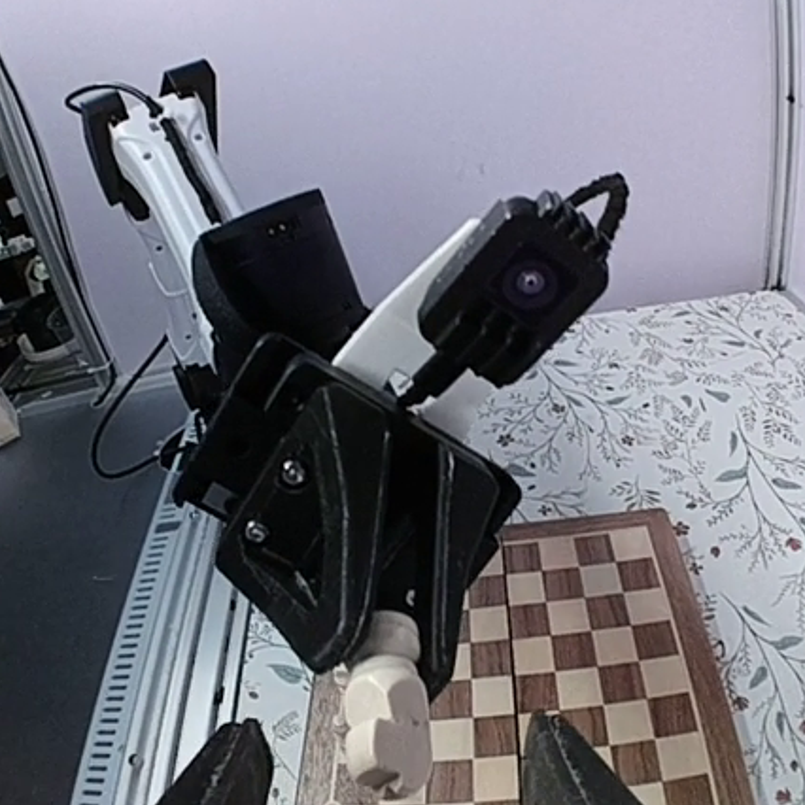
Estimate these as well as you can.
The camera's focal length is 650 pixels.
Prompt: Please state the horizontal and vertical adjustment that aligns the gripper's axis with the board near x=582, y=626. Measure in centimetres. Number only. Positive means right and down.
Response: (14.4, 23.2)

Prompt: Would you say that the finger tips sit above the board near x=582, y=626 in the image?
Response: no

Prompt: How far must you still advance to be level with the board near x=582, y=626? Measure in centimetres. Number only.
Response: 26.6

